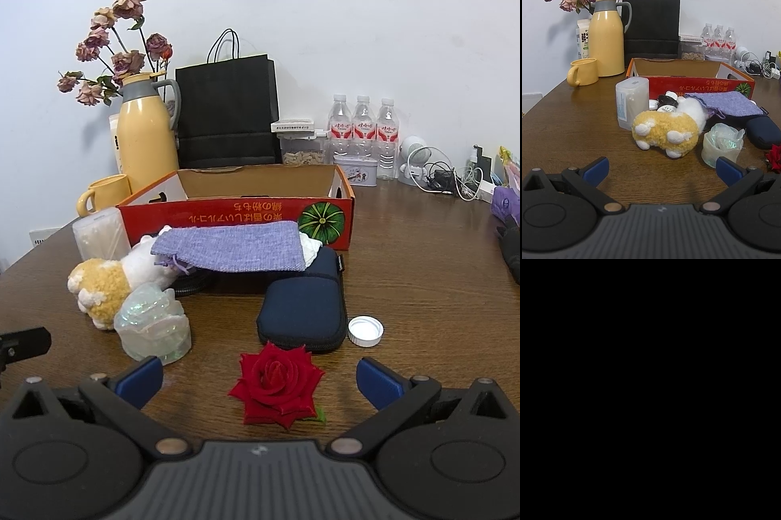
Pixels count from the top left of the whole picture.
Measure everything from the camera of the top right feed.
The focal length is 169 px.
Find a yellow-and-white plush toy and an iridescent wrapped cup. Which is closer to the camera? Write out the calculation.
Yellow-and-white plush toy: at (666, 133), depth ≈ 22.8 cm
Iridescent wrapped cup: at (722, 144), depth ≈ 20.5 cm
Depths: 20.5 < 22.8
Closer to the camera: iridescent wrapped cup
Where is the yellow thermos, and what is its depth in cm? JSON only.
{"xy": [606, 38], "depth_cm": 52.5}
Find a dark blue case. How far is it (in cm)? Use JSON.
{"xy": [765, 133], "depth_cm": 26.7}
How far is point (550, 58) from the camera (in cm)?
76.5
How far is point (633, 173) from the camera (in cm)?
22.0
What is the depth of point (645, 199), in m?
0.184
